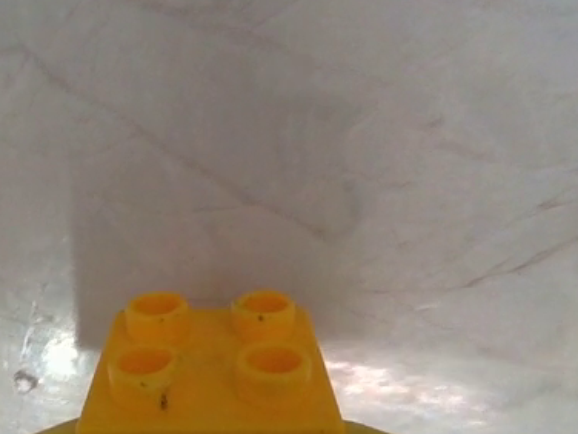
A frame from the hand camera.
I'd like the distance from the camera to pixel (65, 245). Answer in a sentence. The scene depth at pixel (65, 245) is 10.2 centimeters.
In the actual world, pixel (300, 166) is how far from pixel (288, 45)? Answer in a sentence. From pixel (300, 166) to pixel (288, 45) it is 2.0 centimeters.
If I'm looking through this camera, how far away is pixel (31, 331)? Answer in a sentence. The range from the camera to pixel (31, 331) is 10.6 centimeters.
Distance of pixel (498, 294) from camera < 4.7 centimeters? No.
Give me the range from the camera to pixel (288, 45). Answer in a sentence. The camera is separated from pixel (288, 45) by 9.7 centimeters.
